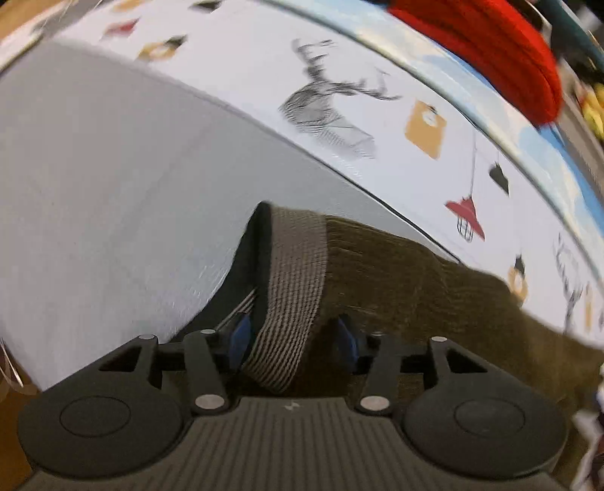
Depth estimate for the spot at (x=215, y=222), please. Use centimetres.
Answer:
22.6 cm
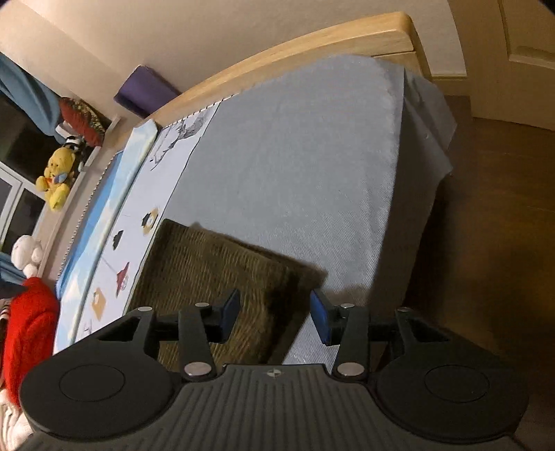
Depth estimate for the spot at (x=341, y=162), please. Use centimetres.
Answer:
24.9 cm
